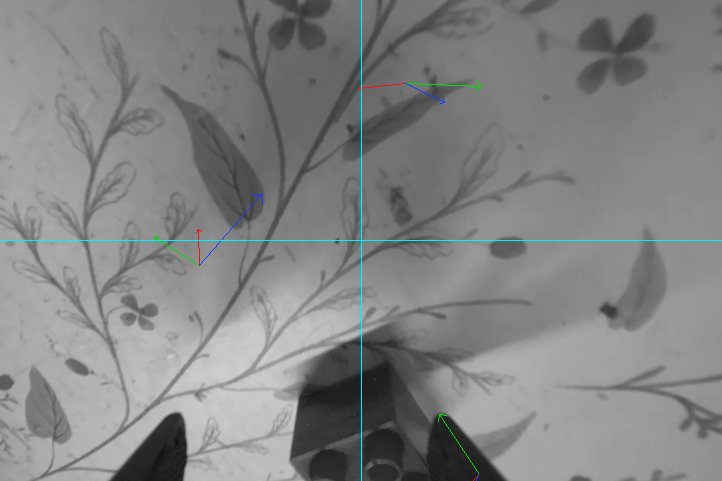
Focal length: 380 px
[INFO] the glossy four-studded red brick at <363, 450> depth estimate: 3.7 inches
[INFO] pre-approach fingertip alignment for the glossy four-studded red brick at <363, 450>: 0.5 inches to the right; 0.1 inches down
